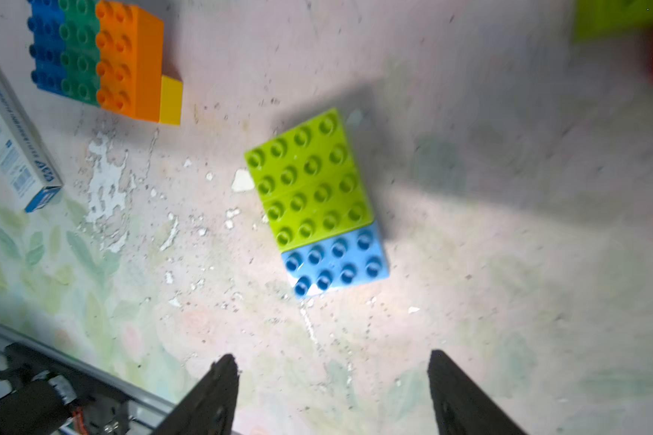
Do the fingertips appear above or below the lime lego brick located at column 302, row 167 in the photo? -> Below.
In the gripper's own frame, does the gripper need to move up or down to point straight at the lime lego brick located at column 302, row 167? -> Up.
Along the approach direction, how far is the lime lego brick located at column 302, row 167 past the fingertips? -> 8.2 centimetres.
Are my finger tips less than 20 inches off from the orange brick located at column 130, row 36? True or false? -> True.
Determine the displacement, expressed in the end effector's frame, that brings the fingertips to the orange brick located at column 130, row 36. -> Left by 13.0 centimetres, then up by 11.4 centimetres, then forward by 13.2 centimetres.
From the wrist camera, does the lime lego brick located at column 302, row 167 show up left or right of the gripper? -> Left.
